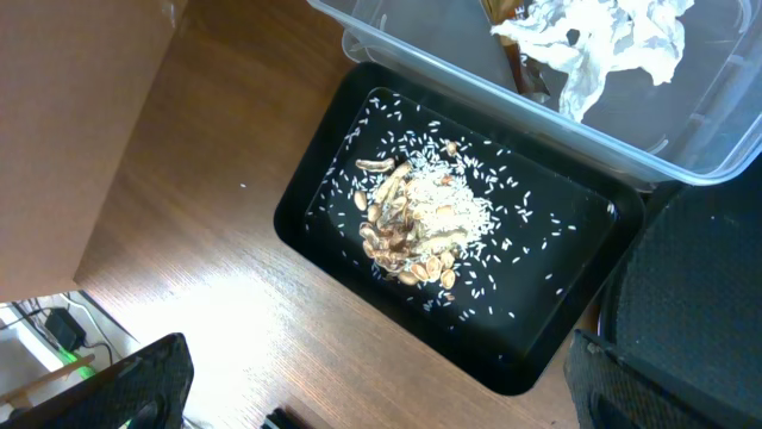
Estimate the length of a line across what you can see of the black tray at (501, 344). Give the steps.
Actual size ≈ 28.1 cm
Edges: (306, 153), (587, 302)
Size in pixels = √((587 - 306)² + (302 - 153)²) = 318 px
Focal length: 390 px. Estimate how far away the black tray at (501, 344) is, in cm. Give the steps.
Distance = focal length × actual size / size in pixels = 390 × 28.1 / 318 = 34.5 cm
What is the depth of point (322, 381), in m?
0.40
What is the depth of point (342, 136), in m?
0.39
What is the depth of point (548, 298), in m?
0.33
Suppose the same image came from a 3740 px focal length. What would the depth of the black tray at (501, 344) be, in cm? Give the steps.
Distance = focal length × actual size / size in pixels = 3740 × 28.1 / 318 = 330.5 cm
